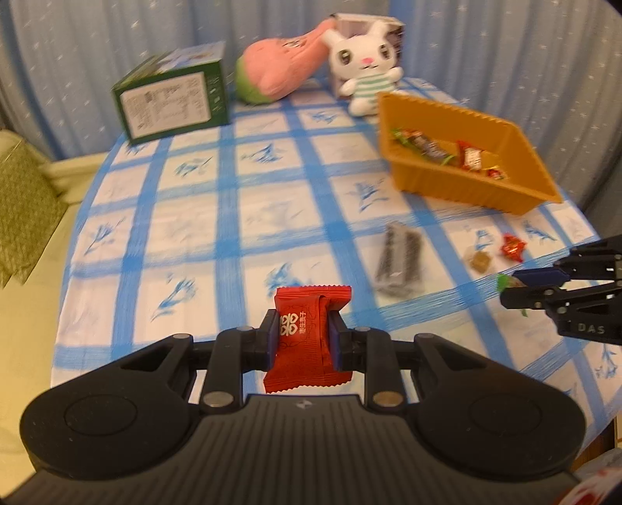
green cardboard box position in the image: x=170, y=99
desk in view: Yes.
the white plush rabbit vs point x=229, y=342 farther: The white plush rabbit.
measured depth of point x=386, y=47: 42.0 centimeters.
